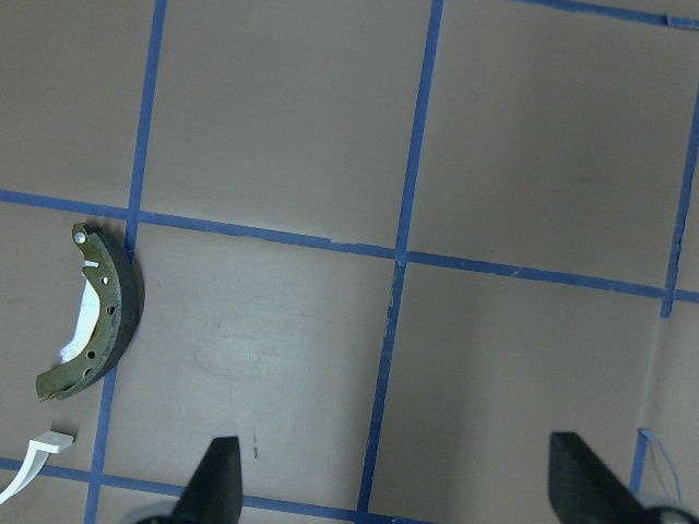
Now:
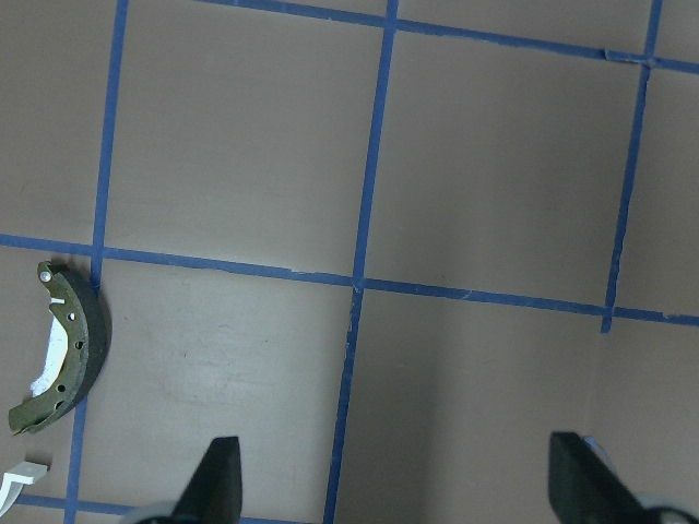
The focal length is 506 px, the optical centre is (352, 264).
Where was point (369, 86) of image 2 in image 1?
[418, 51]
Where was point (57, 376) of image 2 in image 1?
[87, 342]
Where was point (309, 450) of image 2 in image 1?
[344, 431]
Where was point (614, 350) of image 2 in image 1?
[674, 336]
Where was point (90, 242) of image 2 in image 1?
[125, 205]
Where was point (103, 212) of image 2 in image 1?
[140, 175]
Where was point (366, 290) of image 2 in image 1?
[409, 264]
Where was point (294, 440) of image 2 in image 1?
[328, 420]
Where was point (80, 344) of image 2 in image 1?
[112, 309]
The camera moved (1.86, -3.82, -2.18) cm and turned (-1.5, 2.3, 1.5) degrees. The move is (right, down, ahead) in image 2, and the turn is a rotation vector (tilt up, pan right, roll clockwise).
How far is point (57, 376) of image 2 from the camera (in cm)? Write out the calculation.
Match in image 1: (87, 342)
Lens distortion: small
With the camera's turn undone = (87, 342) rotated by (1.5, -2.3, -1.5) degrees = (64, 337)
Disparity in y = 337 - 376 = -39 px
Pixels from centre = 337 - 264 = 73 px
Depth = (focal length · move down - pixels from centre · move ahead) / disparity = (506 · (-3.82) - 73 · (-2.18)) / (-39) = (-1932.92 - (-159.14)) / (-39) = -1773.78 / (-39) = 45.5 cm
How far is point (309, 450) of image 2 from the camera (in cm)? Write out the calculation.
Match in image 1: (344, 431)
Lens distortion: small
With the camera's turn undone = (344, 431) rotated by (1.5, -2.3, -1.5) degrees = (328, 417)
Disparity in y = 417 - 450 = -33 px
Pixels from centre = 417 - 264 = 153 px
Depth = (focal length · move down - pixels from centre · move ahead) / disparity = (506 · (-3.82) - 153 · (-2.18)) / (-33) = (-1932.92 - (-333.54)) / (-33) = -1599.38 / (-33) = 48.5 cm
